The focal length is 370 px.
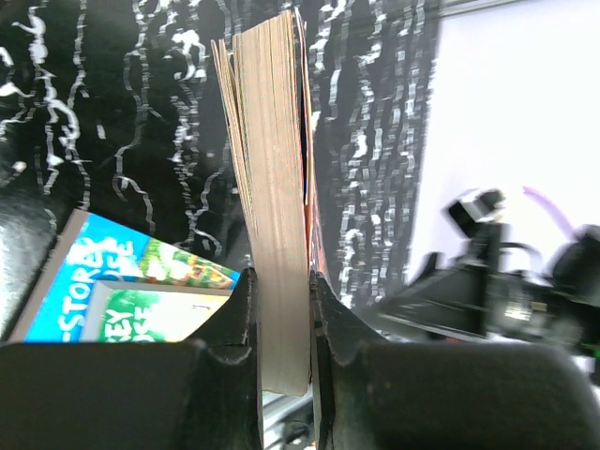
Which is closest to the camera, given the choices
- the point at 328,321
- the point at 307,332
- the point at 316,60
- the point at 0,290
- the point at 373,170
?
the point at 328,321

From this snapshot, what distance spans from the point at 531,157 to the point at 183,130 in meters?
0.64

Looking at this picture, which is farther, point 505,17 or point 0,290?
point 505,17

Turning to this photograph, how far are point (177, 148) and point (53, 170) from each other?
0.10m

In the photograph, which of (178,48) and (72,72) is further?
(178,48)

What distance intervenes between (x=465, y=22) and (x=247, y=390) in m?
0.88

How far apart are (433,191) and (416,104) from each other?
18.7cm

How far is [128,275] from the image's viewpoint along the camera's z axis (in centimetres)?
28.5

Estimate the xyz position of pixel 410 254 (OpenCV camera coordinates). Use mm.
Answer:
(236, 57, 793)

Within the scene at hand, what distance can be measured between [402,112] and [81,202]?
56.1 centimetres

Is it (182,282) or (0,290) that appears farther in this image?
(182,282)

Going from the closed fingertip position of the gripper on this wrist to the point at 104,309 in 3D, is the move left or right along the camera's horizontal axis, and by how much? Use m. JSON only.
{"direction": "left", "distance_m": 0.136}

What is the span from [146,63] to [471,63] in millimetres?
675

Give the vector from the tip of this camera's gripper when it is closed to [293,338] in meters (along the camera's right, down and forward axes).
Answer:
(-0.001, 0.021, -0.015)

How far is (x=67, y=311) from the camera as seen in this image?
10.06 inches

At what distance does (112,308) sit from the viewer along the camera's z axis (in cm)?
25.7

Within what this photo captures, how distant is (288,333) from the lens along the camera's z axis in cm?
13.3

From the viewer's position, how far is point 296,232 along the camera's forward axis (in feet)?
0.42

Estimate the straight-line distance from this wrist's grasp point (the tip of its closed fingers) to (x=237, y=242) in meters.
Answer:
0.26

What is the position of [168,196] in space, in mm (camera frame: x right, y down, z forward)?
(-120, -29, 328)

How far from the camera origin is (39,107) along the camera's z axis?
24.4cm

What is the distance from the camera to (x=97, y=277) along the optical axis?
26.7 centimetres

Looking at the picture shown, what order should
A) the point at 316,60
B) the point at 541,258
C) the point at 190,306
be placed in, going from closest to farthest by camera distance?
the point at 190,306 → the point at 316,60 → the point at 541,258

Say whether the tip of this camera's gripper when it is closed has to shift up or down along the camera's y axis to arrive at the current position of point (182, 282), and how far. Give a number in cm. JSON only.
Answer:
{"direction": "down", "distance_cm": 2.9}

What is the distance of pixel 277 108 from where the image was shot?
11.6cm

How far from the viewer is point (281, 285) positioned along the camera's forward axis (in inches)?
5.13

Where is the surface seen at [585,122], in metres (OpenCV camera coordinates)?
(0.490, -0.183, 0.624)
